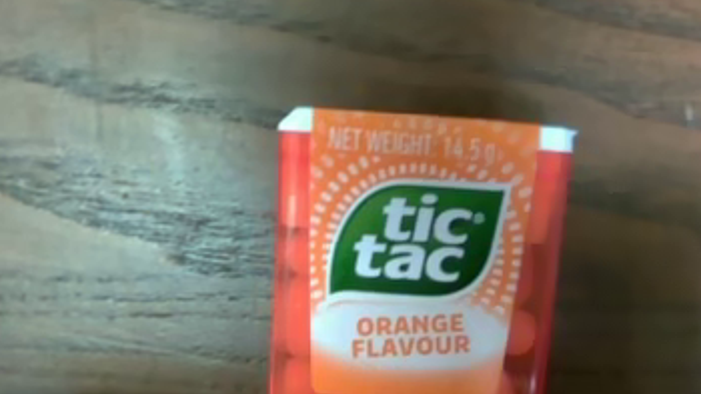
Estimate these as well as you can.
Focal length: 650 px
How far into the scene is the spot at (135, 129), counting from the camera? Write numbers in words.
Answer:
ten centimetres
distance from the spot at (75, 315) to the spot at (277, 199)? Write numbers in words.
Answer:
four centimetres
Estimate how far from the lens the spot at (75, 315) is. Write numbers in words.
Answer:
ten centimetres
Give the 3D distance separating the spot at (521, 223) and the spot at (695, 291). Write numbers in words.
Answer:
four centimetres
